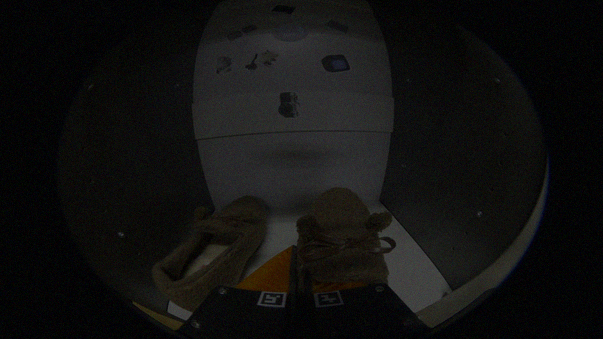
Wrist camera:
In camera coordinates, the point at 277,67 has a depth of 21.2 centimetres.
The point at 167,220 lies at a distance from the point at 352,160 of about 29.4 centimetres.
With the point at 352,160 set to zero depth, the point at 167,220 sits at -12.7 centimetres.
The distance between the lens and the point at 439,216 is 14.9 centimetres.
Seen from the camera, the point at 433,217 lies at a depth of 16.1 centimetres.
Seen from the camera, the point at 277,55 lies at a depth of 20.3 centimetres.
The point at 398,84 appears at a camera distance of 21.2 centimetres.
